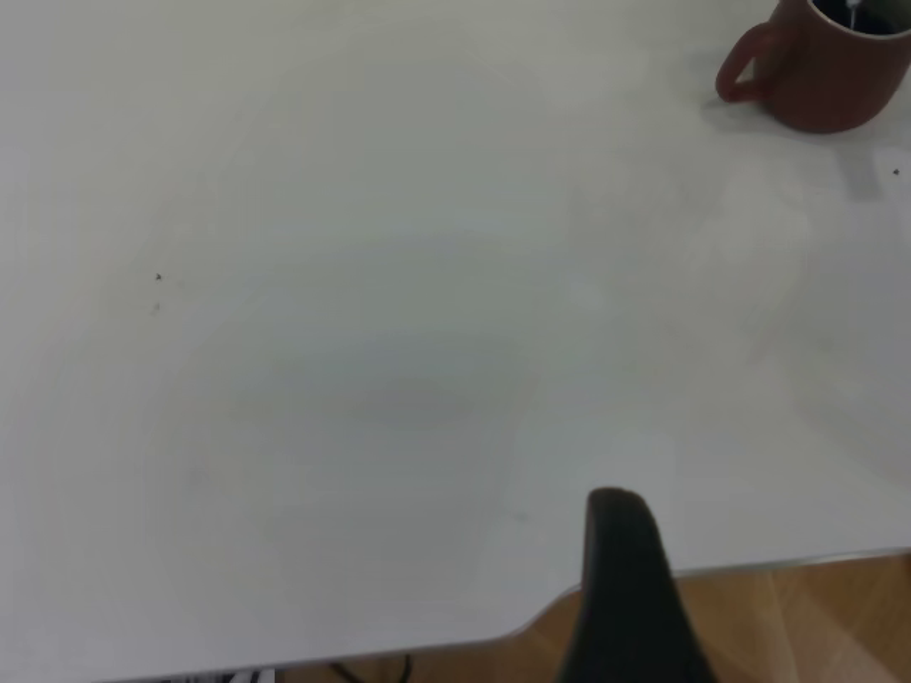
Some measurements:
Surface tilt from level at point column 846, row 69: 86°
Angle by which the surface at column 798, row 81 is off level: 84°
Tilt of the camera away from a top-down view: 27°
